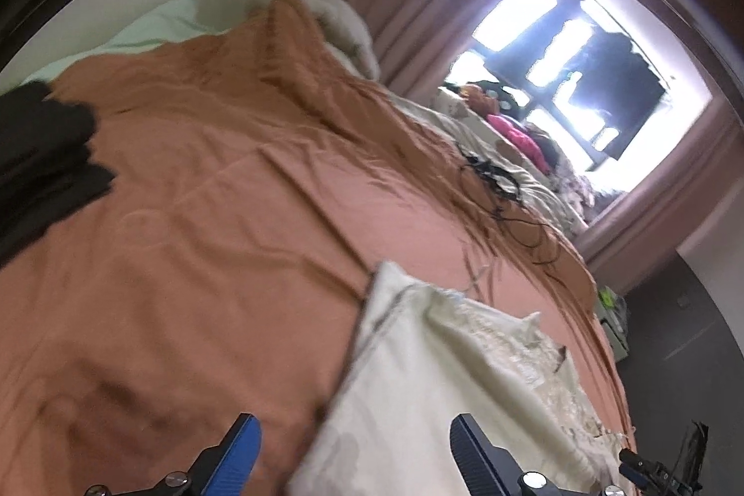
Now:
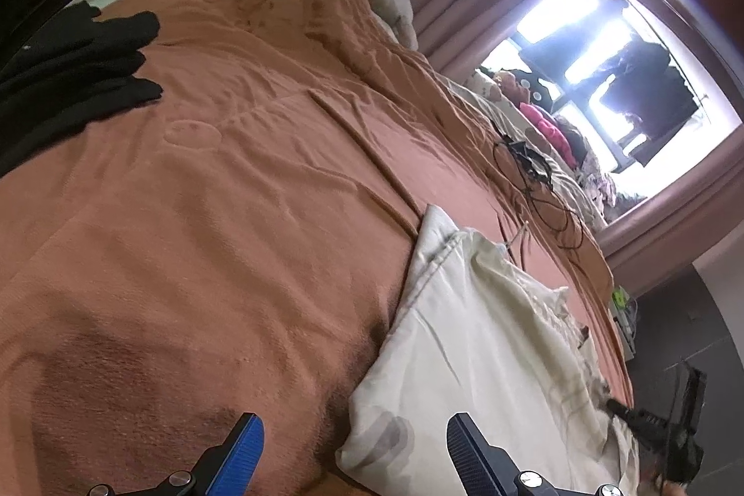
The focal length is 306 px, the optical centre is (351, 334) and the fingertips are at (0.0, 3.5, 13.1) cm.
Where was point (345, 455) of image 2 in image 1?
out of view
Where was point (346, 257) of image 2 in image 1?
[288, 343]
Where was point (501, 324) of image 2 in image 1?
[457, 381]
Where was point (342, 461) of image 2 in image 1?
out of view
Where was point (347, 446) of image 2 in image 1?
out of view
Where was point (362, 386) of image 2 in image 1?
[305, 462]
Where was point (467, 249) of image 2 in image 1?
[417, 307]
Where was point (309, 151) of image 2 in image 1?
[254, 227]
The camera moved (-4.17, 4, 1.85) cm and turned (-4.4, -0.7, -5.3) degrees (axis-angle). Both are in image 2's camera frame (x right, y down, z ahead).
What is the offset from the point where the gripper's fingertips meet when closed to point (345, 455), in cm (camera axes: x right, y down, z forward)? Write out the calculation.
Match in image 1: out of view, so can't triangulate
Depth ~ 13.4 cm
Right of the camera ~ -0.3 cm
Down from the camera ~ 5.6 cm
From the fingertips = (right, down, depth) - fingertips = (-0.3, 5.6, 13.4) - (0.0, 3.5, 13.1) = (-0.3, 2.1, 0.3) cm
Would closing now pinch that exact spot? no
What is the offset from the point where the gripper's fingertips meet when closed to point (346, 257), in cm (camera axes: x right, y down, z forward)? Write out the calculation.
Match in image 1: (288, 343)
Lens distortion: small
Corrected for the turn = (288, 343) rotated by (4.4, 0.7, 5.3) degrees = (292, 314)
Shift in y = 314 - 257 = 57 px
Pixels from centre = 314 - 334 = -20 px
Depth = (focal length * move down - pixels from centre * move ahead) / shift = (306 * 4 - (-20) * 1.85) / 57 = (1224 - (-37)) / 57 = 1261 / 57 = 22.1 cm
Right of the camera ~ -0.3 cm
Down from the camera ~ -5.8 cm
From the fingertips = (right, down, depth) - fingertips = (-0.3, -5.8, 22.1) - (0.0, 3.5, 13.1) = (-0.3, -9.3, 9.0) cm
Would closing now pinch that exact spot? no
